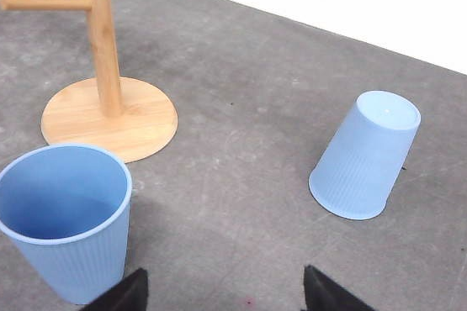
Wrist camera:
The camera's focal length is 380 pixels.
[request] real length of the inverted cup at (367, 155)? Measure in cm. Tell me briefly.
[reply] Probably 12.7 centimetres.
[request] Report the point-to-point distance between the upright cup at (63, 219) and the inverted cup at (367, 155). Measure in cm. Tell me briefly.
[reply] Best guess: 26.1 centimetres.
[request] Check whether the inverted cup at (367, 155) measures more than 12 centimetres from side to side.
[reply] No.
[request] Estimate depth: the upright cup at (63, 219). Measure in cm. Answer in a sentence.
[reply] It's about 30.2 centimetres away.
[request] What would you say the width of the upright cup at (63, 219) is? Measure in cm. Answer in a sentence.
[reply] It's about 8.2 centimetres across.
